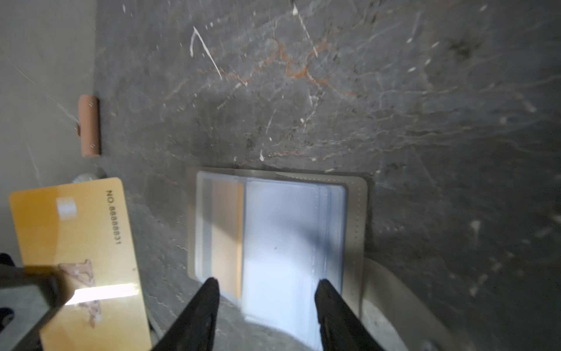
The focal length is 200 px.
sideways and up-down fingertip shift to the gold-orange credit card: Left 9.7 cm, up 2.8 cm.
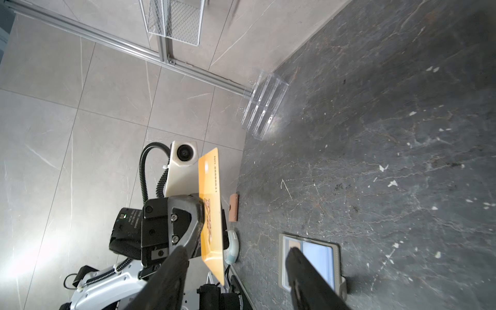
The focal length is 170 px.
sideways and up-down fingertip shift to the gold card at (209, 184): Left 2.4 cm, up 0.8 cm.
